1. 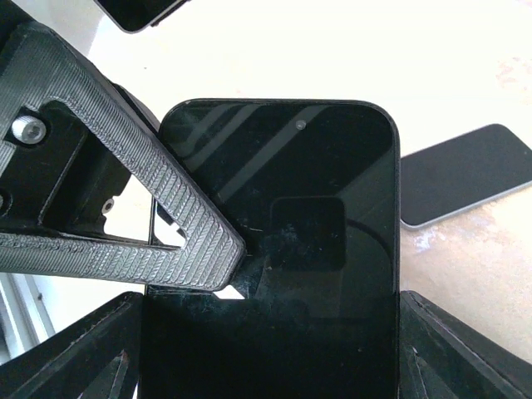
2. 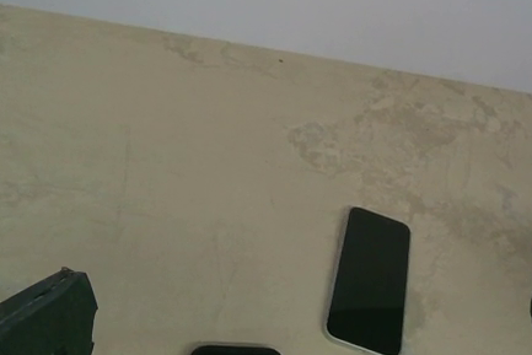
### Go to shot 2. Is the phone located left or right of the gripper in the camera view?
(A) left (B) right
(B)

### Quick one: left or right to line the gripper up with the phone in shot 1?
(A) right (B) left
(A)

